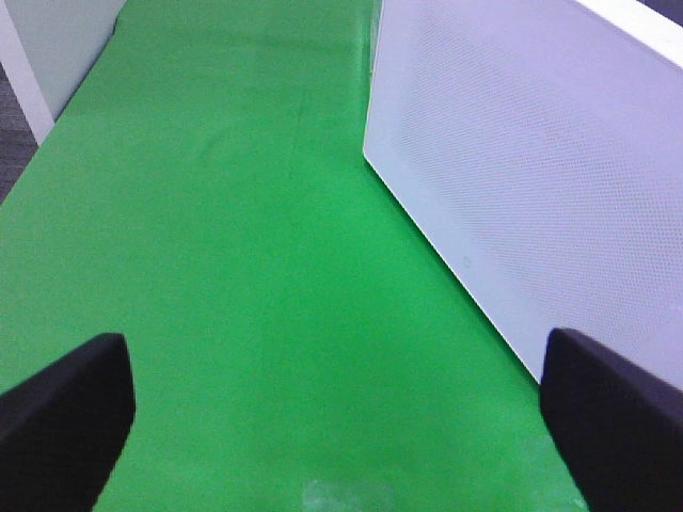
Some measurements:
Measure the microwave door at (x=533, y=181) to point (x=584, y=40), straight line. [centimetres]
approx. 8.7 centimetres
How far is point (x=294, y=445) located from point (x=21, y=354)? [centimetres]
approx. 20.5 centimetres
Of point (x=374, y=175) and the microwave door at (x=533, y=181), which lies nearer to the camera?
the microwave door at (x=533, y=181)
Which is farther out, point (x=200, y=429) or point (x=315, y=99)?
point (x=315, y=99)
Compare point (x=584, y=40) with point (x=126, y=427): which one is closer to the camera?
point (x=126, y=427)
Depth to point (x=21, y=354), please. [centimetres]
approx. 37.6 centimetres
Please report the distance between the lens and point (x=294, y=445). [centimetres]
approx. 34.2 centimetres
